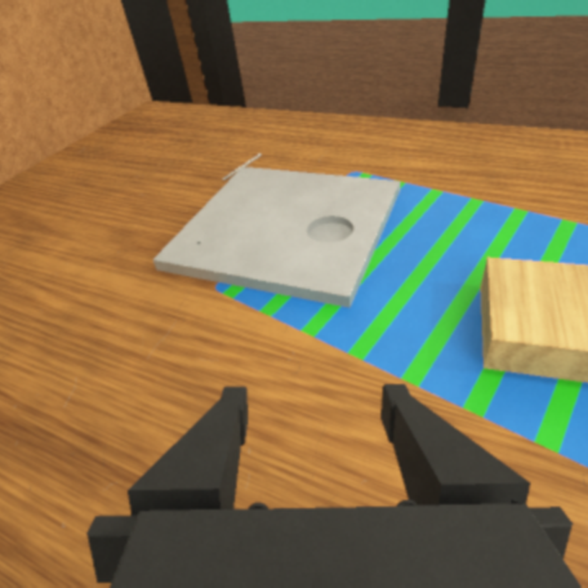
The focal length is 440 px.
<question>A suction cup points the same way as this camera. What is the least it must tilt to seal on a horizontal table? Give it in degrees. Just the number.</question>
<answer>48</answer>
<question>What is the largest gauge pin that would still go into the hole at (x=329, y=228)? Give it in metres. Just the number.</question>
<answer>0.048</answer>
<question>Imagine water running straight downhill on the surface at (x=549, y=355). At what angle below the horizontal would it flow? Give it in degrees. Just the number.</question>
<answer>89</answer>
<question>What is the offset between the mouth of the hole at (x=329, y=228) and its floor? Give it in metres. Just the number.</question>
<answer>0.009</answer>
